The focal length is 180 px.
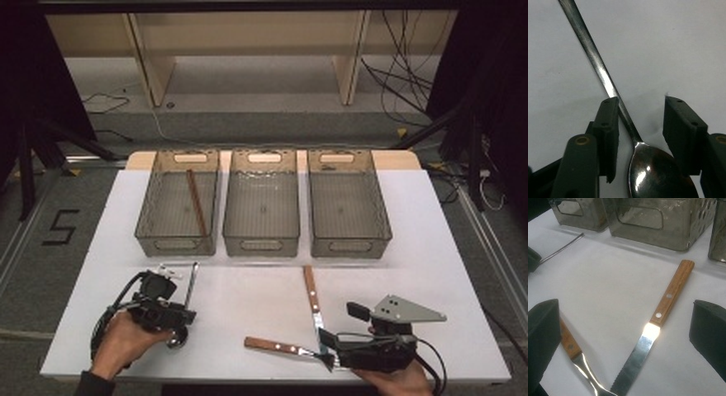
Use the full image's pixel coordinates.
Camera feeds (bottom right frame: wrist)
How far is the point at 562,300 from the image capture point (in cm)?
24.5

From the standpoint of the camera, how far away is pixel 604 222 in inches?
13.74

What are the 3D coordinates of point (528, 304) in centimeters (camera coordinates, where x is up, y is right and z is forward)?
(-1.2, -14.5, 25.0)

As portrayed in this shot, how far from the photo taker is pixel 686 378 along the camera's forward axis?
0.513ft

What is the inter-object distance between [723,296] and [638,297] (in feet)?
0.303

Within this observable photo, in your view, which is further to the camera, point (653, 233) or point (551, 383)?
point (653, 233)

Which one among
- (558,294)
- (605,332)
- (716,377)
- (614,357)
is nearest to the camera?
(716,377)

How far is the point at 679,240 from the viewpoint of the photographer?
25.2 cm

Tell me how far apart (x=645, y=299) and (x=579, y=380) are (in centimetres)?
11.6

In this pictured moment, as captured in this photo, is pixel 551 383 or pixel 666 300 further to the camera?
pixel 666 300

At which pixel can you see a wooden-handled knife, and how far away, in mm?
(664, 305), 197 mm

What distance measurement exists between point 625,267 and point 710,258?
0.371ft

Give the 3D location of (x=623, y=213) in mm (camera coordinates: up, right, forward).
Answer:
(130, -6, 279)

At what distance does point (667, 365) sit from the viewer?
0.166 m

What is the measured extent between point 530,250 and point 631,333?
24.0cm

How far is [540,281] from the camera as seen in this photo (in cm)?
28.2

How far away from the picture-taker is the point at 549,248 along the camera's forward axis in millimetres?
353

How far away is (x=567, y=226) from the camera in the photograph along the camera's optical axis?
40.6cm
